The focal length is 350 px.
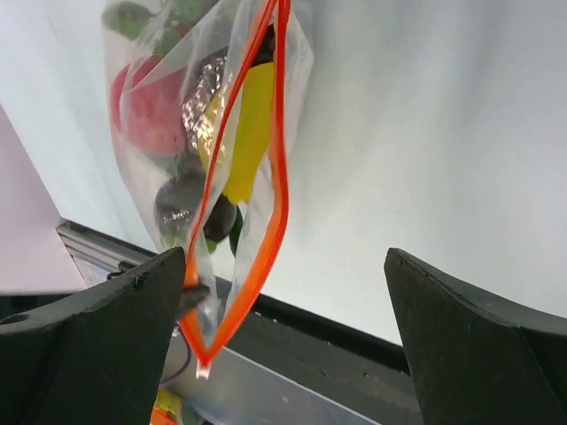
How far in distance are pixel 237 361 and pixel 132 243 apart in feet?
0.870

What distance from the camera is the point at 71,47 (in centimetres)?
39.1

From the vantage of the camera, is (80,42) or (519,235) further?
(80,42)

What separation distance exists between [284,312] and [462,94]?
1.078 ft

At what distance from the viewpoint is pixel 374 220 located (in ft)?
0.972

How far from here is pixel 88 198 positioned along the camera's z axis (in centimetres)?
56.9

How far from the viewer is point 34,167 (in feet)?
2.104

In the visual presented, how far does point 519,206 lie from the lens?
231 millimetres

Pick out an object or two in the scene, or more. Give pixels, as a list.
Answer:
- zip-top bag [133, 186]

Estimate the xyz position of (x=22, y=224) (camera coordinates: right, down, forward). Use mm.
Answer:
(-502, 25, 655)

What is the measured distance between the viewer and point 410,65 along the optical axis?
8.75 inches

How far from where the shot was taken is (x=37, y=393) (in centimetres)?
6.3

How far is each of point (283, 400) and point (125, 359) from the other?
546 mm

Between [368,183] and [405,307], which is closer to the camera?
[405,307]

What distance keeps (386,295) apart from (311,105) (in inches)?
7.58

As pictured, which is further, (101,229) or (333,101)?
(101,229)

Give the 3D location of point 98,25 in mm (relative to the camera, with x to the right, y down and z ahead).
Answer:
(-190, -191, 350)

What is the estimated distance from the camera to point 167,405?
0.807m
